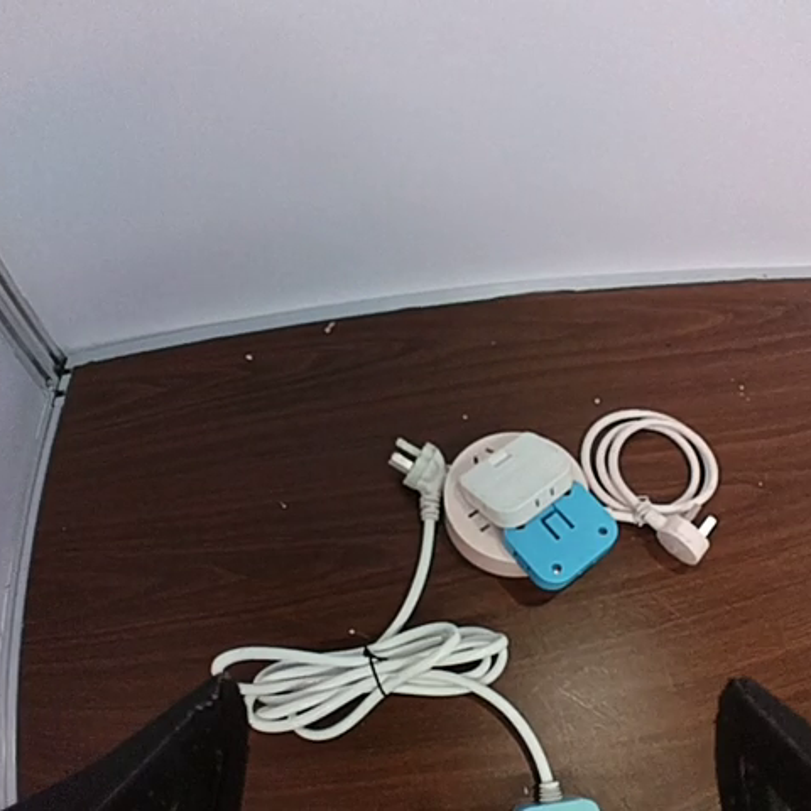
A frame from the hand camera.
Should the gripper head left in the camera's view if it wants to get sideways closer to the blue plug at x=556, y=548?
No.
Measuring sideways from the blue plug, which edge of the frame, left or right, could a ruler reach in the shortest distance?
Right.
